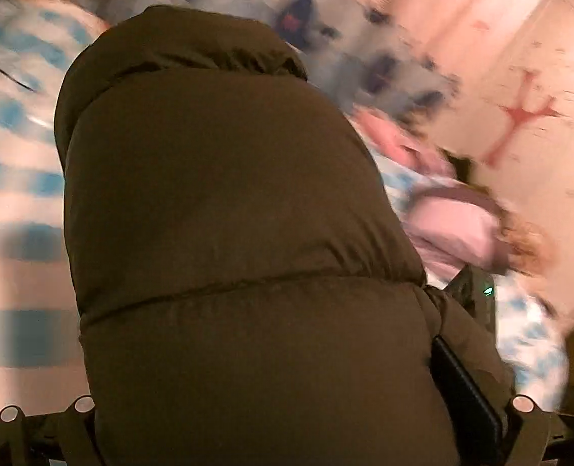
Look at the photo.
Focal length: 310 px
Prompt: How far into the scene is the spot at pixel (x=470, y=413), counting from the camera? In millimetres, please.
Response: 65 mm

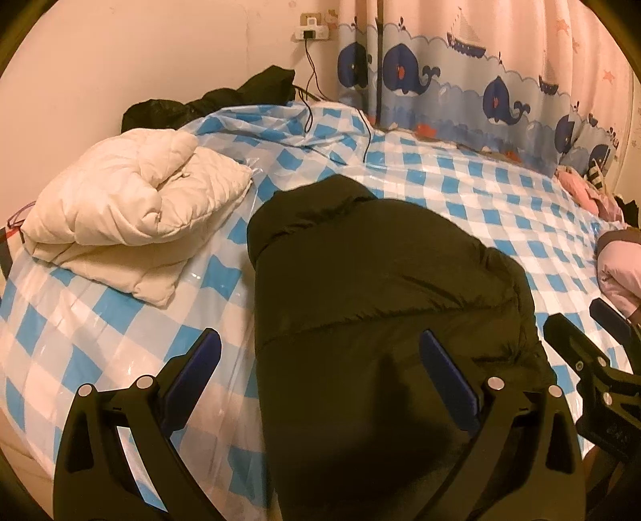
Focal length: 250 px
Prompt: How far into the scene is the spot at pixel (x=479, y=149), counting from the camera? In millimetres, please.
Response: 843 mm

